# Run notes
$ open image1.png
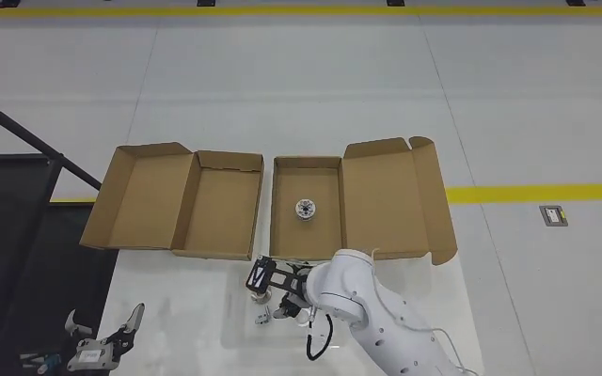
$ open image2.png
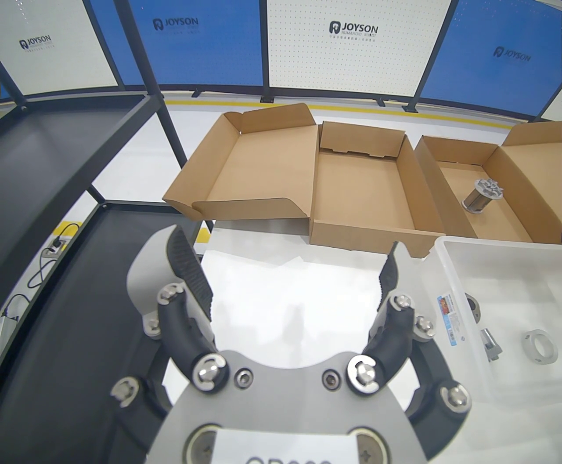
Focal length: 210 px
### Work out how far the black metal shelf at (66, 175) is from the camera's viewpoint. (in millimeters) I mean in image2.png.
258 mm

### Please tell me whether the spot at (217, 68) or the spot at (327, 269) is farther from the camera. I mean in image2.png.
the spot at (217, 68)

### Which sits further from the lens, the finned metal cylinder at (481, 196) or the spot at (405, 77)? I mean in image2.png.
the spot at (405, 77)

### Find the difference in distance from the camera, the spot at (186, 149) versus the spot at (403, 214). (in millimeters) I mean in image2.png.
1179 mm

